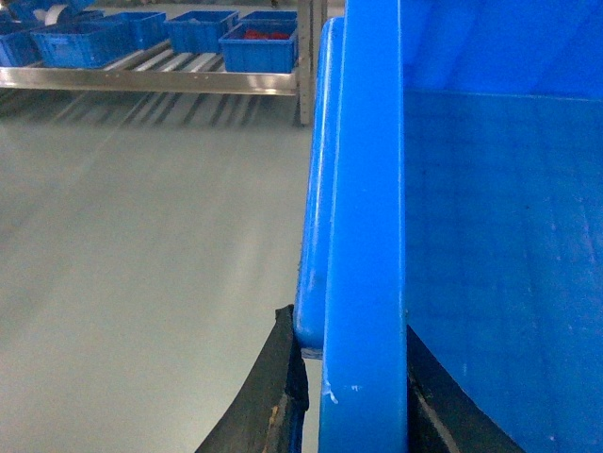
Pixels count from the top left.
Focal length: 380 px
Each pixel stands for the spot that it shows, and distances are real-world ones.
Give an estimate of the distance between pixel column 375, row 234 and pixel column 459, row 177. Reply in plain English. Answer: Looks like 21.0 centimetres.
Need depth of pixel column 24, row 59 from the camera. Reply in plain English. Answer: Its depth is about 171.3 centimetres.
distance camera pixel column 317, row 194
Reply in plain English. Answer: About 9.0 centimetres.
